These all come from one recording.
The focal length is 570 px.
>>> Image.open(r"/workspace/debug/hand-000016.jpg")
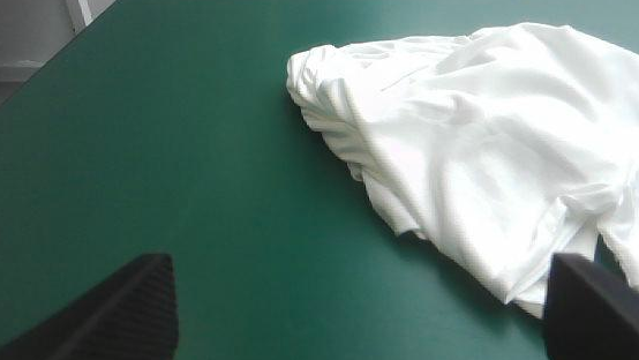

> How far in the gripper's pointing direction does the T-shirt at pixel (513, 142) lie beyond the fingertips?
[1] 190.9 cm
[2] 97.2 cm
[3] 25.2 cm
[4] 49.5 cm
3
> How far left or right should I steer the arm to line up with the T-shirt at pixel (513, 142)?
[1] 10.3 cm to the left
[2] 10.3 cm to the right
2
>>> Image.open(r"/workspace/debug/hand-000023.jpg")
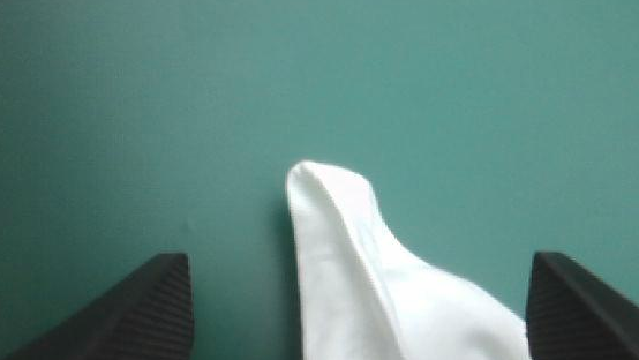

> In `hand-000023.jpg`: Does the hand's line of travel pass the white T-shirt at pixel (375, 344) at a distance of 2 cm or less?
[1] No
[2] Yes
1
